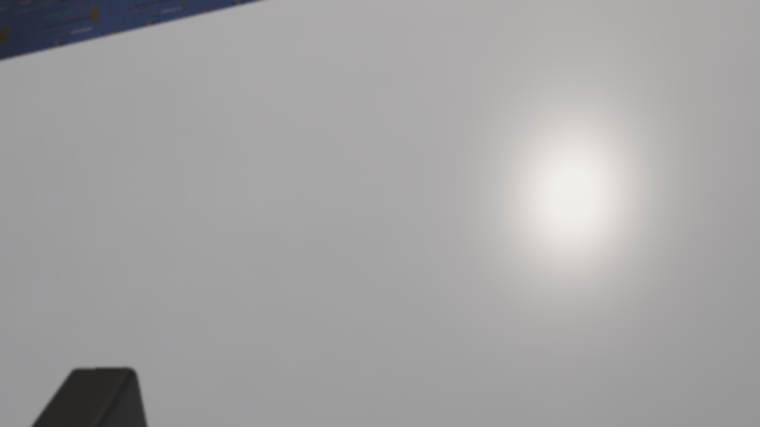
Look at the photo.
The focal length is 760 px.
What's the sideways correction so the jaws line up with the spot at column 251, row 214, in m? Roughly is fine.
0.08 to the left
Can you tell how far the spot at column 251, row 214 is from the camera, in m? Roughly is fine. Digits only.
0.33
